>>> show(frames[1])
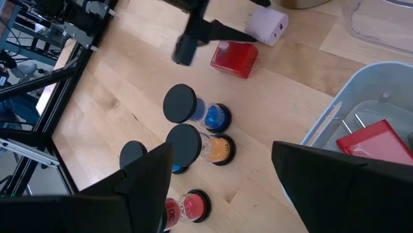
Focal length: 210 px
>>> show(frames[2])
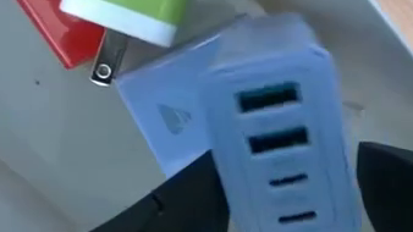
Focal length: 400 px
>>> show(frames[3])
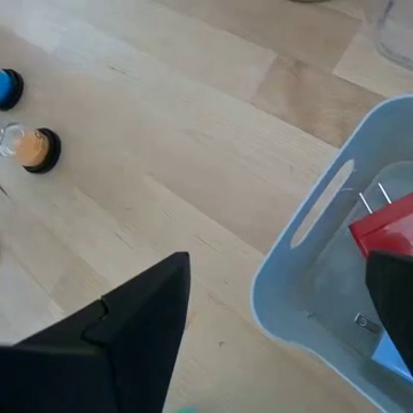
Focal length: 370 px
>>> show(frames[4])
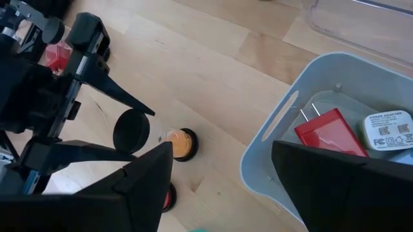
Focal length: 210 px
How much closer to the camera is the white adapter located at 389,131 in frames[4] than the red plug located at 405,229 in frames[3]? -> 4.1 centimeters
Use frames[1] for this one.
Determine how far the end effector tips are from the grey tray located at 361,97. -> 18.8 centimeters
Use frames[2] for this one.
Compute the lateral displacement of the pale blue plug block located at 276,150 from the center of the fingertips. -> 0.8 centimeters to the left
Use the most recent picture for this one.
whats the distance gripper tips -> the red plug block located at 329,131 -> 14.5 centimeters
